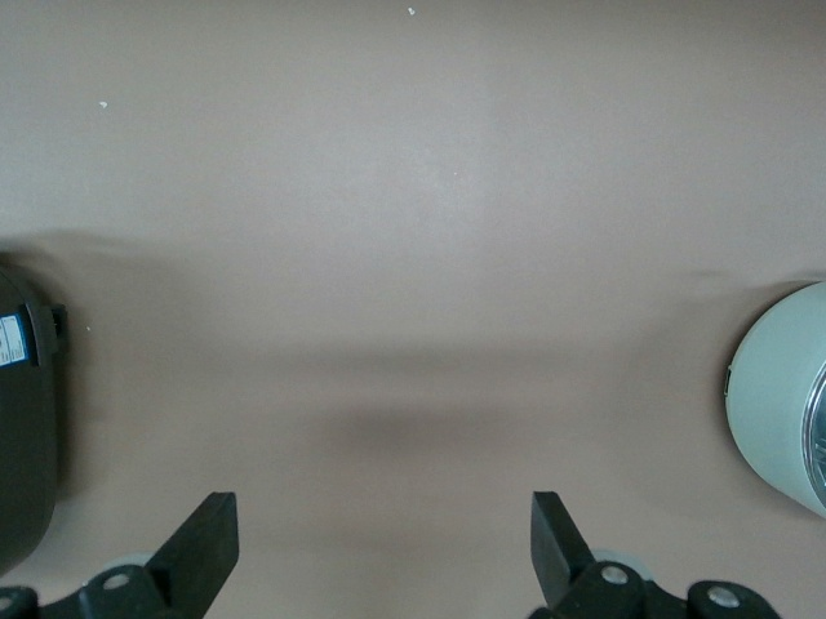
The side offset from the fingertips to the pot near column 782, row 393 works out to 13.5 in to the right.
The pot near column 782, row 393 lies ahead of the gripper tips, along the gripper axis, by 11.3 in.
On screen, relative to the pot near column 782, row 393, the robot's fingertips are lower.
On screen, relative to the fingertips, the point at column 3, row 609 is lower.
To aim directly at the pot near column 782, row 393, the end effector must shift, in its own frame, down.
